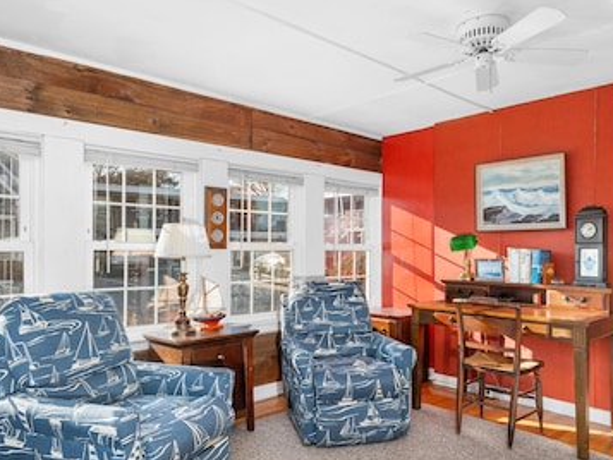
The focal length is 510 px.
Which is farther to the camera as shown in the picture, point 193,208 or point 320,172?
point 320,172

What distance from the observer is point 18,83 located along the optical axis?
3092 millimetres

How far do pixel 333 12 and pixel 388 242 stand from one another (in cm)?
285

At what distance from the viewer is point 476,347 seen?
3.50 meters

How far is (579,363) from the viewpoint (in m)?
2.92

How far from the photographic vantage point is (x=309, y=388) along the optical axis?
3.12 m

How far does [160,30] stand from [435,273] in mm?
3067

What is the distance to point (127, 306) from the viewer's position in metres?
3.62

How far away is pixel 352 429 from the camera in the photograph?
3.09 meters

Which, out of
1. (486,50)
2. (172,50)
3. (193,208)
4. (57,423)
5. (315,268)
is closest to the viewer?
(57,423)

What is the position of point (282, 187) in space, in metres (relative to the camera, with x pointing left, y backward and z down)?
(0.21, -4.62, -0.36)

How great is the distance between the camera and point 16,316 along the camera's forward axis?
2.53m

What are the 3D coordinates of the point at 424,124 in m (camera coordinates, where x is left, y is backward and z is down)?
(-1.10, -4.78, -0.96)

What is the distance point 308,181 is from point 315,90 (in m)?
0.94

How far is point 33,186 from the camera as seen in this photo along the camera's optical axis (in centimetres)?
319

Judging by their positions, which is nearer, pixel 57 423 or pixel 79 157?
pixel 57 423

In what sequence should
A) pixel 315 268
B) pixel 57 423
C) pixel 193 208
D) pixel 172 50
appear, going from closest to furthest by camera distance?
pixel 57 423 → pixel 172 50 → pixel 193 208 → pixel 315 268

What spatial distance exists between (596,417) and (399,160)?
9.25 ft

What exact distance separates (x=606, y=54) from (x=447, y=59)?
3.12 feet

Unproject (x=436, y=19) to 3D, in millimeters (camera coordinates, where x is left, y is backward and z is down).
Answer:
(-677, -2711, -1077)

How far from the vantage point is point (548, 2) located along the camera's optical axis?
98.2 inches

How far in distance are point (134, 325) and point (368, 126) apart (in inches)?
108

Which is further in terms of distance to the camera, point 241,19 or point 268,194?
point 268,194
